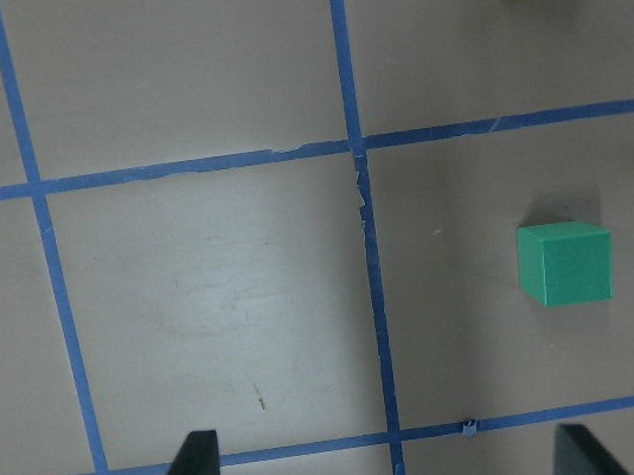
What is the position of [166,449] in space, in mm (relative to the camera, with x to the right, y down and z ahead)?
(-123, 173, 453)

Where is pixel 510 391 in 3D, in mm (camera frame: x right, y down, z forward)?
(157, 126, 441)

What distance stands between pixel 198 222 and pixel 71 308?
0.397 ft

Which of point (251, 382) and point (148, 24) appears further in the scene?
point (251, 382)

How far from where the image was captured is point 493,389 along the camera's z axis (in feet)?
1.446

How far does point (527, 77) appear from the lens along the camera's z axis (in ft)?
1.306

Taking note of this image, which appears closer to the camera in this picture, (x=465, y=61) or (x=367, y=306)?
(x=465, y=61)

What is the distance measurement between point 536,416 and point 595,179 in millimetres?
197

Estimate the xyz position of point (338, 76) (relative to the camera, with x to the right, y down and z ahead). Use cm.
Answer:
(1.6, -11.7, 40.0)

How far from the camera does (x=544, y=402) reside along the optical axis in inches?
17.41

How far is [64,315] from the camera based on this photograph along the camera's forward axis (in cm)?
43.3

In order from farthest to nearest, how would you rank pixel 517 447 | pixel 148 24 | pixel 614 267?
pixel 517 447
pixel 614 267
pixel 148 24

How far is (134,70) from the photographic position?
1.315 feet

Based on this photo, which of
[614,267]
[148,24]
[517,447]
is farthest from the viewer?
[517,447]

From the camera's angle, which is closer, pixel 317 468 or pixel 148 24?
pixel 148 24

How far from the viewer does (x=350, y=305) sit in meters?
0.430

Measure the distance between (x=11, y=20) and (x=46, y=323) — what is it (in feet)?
0.733

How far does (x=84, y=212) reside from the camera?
16.49 inches

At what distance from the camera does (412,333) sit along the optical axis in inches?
17.06

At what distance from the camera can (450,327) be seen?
432mm

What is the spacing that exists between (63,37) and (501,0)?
31.3 cm

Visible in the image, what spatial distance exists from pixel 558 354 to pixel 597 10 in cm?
26.3

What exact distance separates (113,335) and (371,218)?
0.221m
